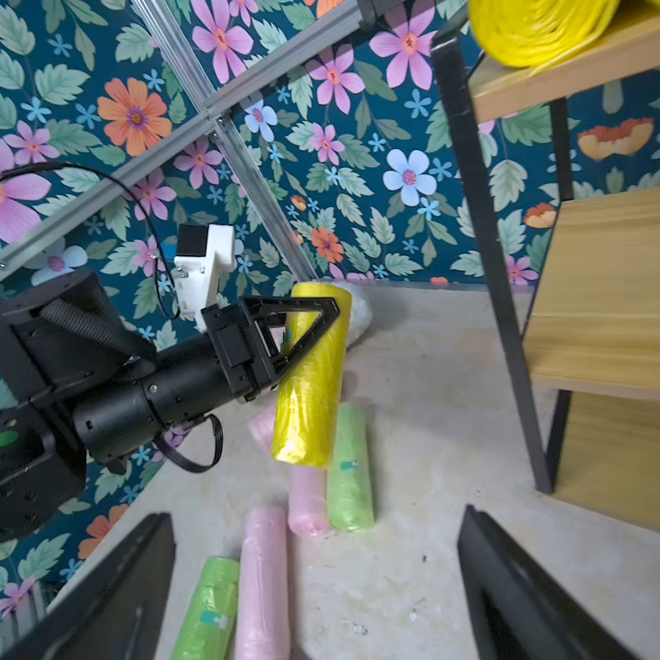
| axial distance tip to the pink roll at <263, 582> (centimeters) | 16.1 |
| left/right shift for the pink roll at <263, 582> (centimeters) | left by 4.5 |
